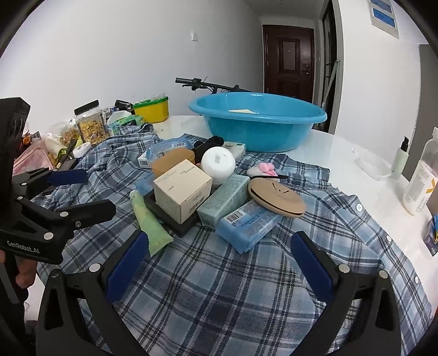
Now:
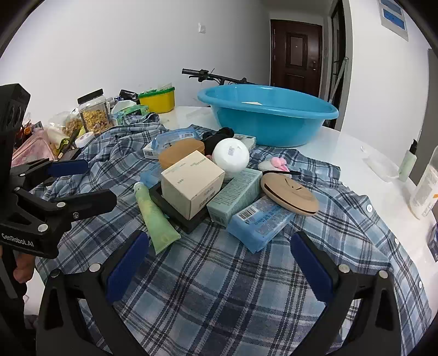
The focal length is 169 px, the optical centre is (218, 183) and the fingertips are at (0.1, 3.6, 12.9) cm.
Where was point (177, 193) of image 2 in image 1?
[168, 199]
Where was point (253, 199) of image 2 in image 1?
[241, 203]
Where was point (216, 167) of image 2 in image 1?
[204, 174]
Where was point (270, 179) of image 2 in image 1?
[257, 184]
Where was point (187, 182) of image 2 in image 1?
[177, 189]
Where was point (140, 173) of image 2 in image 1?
[135, 181]
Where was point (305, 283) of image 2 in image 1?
[292, 281]
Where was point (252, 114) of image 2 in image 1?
[241, 122]
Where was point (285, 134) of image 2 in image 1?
[274, 140]
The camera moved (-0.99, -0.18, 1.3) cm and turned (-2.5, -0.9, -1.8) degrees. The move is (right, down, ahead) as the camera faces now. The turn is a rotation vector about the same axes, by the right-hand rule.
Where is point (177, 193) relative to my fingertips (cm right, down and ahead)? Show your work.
Same point in image 1: (168, 199)
Lens distortion: small
Without the rotation = (168, 199) rotated by (2.5, 0.9, 1.8) degrees = (171, 190)
Parallax in x = 171 - 177 = -6 px, too small to triangulate
Estimated depth ≈ 15.2 cm
Right of the camera = (x - centre x) · depth / focal length = (177 - 218) · 15.2 / 169 = -3.7 cm
Down from the camera = (y - centre y) · depth / focal length = (193 - 183) · 15.2 / 169 = 0.9 cm
Offset = (right, down, depth) - fingertips = (-3.7, 0.9, 15.2) - (0.1, 3.6, 12.9) = (-3.8, -2.7, 2.3) cm
If I closed now, would that point be between the fingertips? no
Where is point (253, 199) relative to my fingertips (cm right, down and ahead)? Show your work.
Same point in image 1: (241, 203)
Lens distortion: small
Without the rotation = (241, 203) rotated by (2.5, 0.9, 1.8) degrees = (243, 196)
Parallax in x = 243 - 253 = -10 px
Pixels from centre = 243 - 218 = 25 px
Depth = (focal length · move right - pixels from centre · move ahead) / parallax = (169 · (-0.99) - 25 · 1.3) / (-10) = (-167.31 - 32.5) / (-10) = -199.81 / (-10) = 20.0 cm
Right of the camera = (x - centre x) · depth / focal length = (253 - 218) · 20.0 / 169 = 4.1 cm
Down from the camera = (y - centre y) · depth / focal length = (199 - 183) · 20.0 / 169 = 1.9 cm
Offset = (right, down, depth) - fingertips = (4.1, 1.9, 20.0) - (0.1, 3.6, 12.9) = (4.0, -1.7, 7.1) cm
If I closed now, would that point be between the fingertips? no
